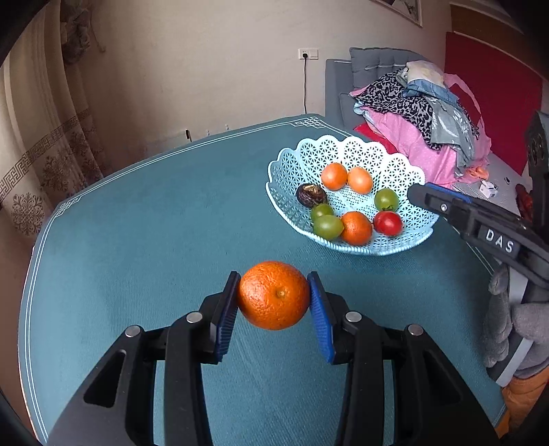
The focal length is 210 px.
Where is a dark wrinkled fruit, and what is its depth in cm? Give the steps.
Location: (311, 196)
Endpoints: (297, 200), (324, 190)
Size in the image = √((324 − 297)² + (200 − 190)²) = 29 px
True size ≈ 3.7 cm
Distance from the camera = focal length × true size / size in the image = 210 × 3.7 / 29 = 26.8 cm
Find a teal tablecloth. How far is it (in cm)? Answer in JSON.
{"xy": [137, 240], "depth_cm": 25.0}
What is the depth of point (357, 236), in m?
0.211
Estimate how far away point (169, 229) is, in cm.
26.4
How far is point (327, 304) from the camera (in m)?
0.087
